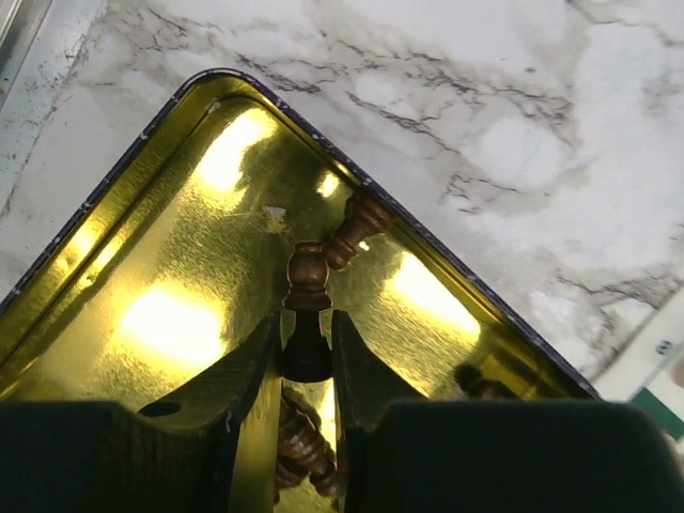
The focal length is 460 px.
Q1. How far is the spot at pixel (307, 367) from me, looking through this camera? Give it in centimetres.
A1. roughly 13.4 centimetres

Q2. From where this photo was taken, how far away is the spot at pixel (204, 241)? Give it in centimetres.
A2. roughly 16.9 centimetres

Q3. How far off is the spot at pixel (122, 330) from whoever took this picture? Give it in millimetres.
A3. roughly 171 millimetres

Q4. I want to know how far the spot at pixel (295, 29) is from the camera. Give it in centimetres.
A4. roughly 16.2 centimetres

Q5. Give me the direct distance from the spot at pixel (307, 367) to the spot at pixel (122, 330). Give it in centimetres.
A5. roughly 8.2 centimetres

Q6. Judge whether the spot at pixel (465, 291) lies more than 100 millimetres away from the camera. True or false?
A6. true

